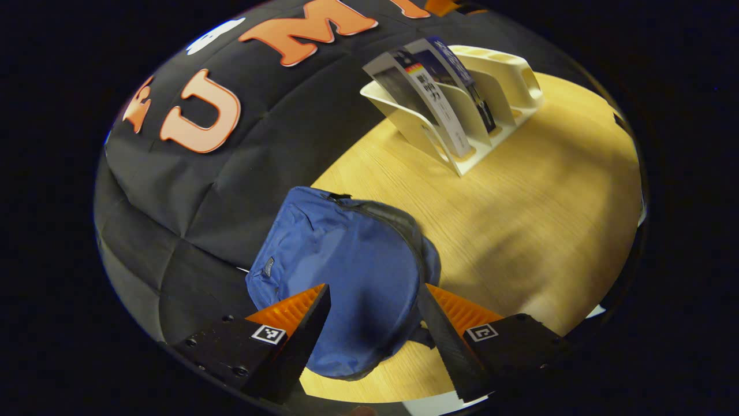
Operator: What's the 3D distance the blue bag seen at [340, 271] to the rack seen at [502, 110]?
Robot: 41.9 cm.
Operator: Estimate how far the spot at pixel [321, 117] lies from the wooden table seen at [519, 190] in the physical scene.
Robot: 59.8 cm.
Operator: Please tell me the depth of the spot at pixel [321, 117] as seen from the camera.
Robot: 53.3 cm.
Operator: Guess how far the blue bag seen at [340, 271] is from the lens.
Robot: 22.2 cm.
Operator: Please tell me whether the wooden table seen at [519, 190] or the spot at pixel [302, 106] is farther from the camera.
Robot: The spot at pixel [302, 106].
